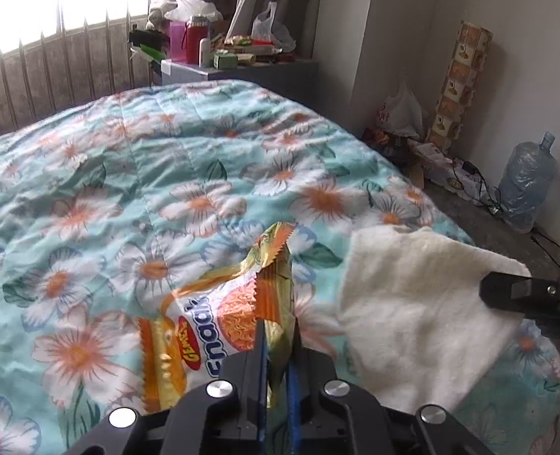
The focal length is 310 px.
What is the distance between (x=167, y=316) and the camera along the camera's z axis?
0.16 m

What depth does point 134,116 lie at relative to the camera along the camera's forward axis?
1.074 ft

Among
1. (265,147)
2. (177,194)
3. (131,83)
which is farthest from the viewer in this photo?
(131,83)

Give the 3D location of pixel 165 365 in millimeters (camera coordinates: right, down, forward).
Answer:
(-59, 70, 141)

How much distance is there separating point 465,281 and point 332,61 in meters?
1.44

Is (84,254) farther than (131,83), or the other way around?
(131,83)

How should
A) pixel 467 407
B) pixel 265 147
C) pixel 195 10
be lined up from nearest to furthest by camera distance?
1. pixel 467 407
2. pixel 265 147
3. pixel 195 10

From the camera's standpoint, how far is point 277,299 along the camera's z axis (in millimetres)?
103

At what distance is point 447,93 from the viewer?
1269 millimetres

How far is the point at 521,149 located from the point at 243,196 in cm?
147.7

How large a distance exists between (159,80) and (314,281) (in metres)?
2.18

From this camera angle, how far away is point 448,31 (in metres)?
1.25

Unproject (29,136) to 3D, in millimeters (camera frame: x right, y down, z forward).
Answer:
(-337, -136, 306)

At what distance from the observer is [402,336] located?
13.5cm

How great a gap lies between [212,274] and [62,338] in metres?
0.10

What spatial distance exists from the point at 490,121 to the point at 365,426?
1.79 metres

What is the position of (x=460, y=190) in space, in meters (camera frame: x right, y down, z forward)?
(0.863, -0.197, 1.297)

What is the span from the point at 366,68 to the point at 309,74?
265 millimetres

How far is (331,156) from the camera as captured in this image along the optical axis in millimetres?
300

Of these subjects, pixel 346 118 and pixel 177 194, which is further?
pixel 346 118

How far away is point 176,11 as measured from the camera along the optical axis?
1177mm

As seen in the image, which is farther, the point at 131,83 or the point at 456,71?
the point at 131,83

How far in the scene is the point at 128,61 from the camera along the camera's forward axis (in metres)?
1.74
